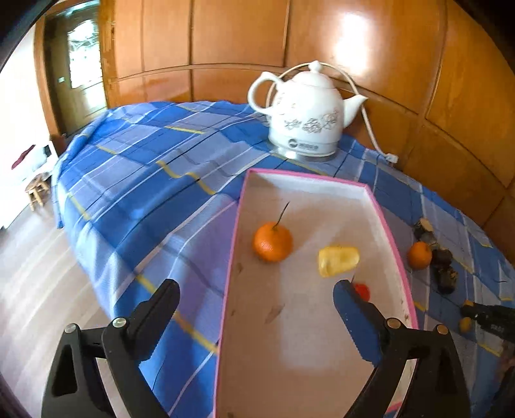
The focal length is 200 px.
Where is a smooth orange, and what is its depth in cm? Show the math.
Pixel: (272, 243)
Opposite edges: (259, 228), (287, 256)
Size in pixels = √((287 − 259)² + (256 − 228)²) = 40 px
Physical size ≈ 4.1 cm
Distance = focal length × physical size / size in pixels = 200 × 4.1 / 40 = 20.5 cm
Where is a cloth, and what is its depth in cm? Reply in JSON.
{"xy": [147, 185], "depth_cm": 27.8}
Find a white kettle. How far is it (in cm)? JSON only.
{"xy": [308, 112], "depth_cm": 29.8}
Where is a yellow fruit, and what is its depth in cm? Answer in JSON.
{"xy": [335, 258], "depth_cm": 18.2}
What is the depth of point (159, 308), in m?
0.078
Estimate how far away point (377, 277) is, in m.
0.201
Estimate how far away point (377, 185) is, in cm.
33.4
